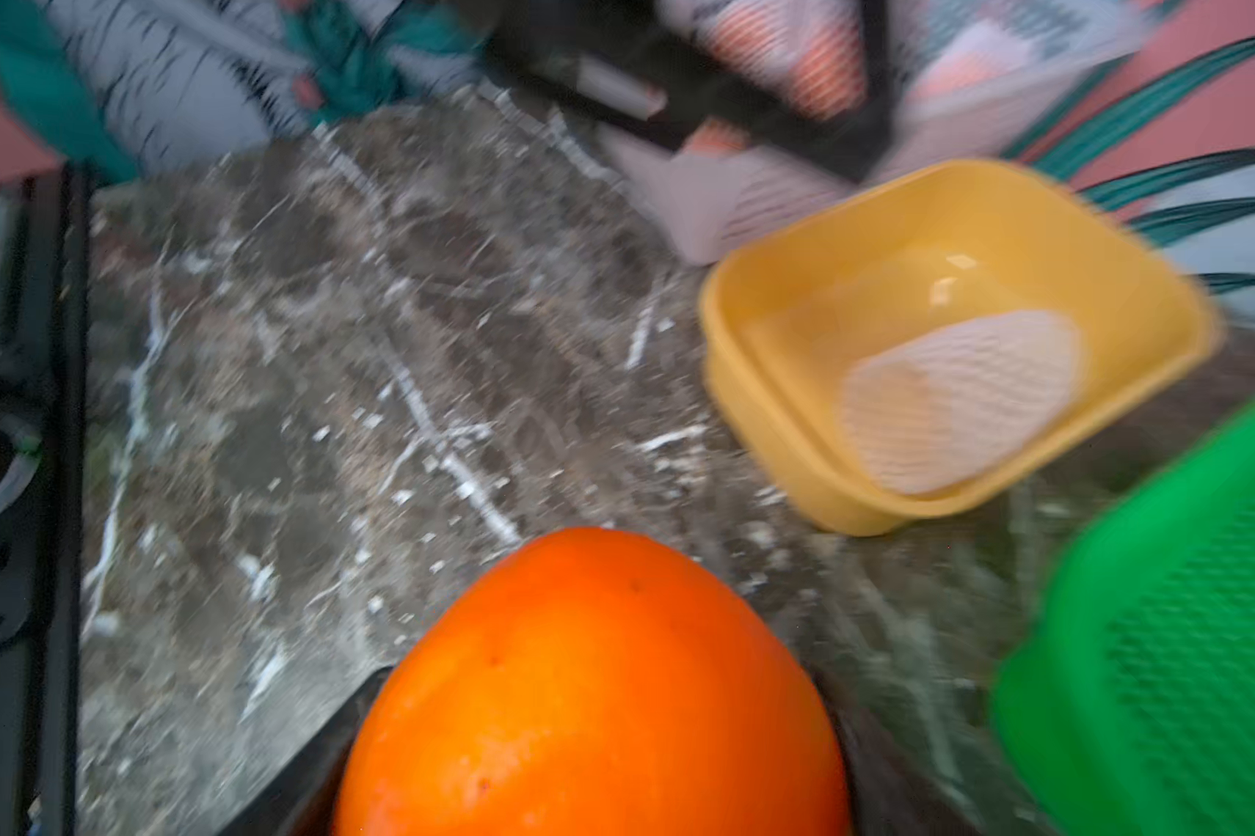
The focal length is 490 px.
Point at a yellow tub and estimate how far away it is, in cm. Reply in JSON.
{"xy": [964, 241], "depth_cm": 34.4}
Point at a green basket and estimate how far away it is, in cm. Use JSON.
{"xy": [1150, 694], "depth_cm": 14.3}
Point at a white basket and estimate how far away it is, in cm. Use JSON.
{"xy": [729, 199], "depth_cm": 28.9}
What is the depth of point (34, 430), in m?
0.292
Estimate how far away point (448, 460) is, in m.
0.292
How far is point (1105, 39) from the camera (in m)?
0.312
